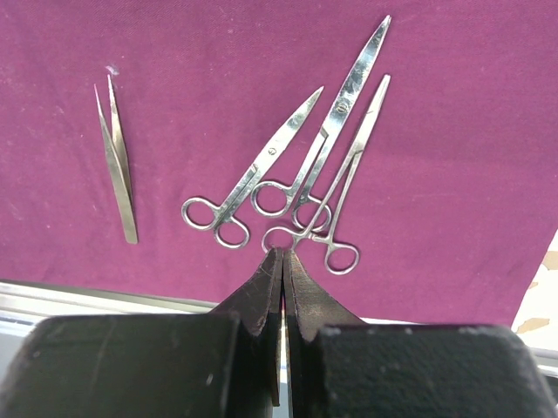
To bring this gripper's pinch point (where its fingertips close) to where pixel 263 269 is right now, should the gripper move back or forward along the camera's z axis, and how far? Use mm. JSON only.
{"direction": "back", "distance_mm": 34}

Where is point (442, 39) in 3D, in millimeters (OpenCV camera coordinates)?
(74, -83, 161)

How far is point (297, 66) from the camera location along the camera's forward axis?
0.585ft

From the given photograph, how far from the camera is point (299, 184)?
218 mm

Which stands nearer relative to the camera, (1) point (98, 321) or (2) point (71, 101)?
(1) point (98, 321)

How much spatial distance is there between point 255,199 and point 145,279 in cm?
14.3

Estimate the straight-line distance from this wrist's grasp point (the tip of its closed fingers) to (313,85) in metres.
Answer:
0.094

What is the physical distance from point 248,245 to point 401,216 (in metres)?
0.111

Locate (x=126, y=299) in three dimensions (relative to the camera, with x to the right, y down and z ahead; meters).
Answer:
(-0.152, 0.081, 0.325)

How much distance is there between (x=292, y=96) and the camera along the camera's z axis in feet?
0.616

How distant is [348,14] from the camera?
0.161 meters

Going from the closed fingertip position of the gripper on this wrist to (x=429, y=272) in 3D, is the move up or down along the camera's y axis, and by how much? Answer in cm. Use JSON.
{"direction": "down", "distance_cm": 2.3}

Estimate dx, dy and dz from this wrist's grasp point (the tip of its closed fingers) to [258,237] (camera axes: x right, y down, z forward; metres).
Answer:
(-0.019, -0.001, 0.102)

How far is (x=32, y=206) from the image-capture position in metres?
0.271

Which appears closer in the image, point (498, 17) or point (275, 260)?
point (275, 260)

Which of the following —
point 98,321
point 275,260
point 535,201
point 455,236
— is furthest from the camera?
point 455,236

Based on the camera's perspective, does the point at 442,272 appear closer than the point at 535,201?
No

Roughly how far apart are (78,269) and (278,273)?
0.897 ft

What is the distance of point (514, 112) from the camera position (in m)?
0.174

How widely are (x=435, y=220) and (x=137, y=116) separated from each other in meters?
0.198

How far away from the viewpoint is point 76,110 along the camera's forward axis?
214 millimetres

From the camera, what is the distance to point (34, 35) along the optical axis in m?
0.191

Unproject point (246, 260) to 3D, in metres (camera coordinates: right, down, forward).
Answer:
(-0.031, 0.036, 0.267)

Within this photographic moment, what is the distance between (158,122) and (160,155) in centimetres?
2.3

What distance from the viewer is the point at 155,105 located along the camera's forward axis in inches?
8.03

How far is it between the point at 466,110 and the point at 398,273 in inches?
4.83

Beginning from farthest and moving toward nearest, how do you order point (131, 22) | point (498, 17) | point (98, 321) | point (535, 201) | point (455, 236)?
point (455, 236) → point (535, 201) → point (131, 22) → point (498, 17) → point (98, 321)
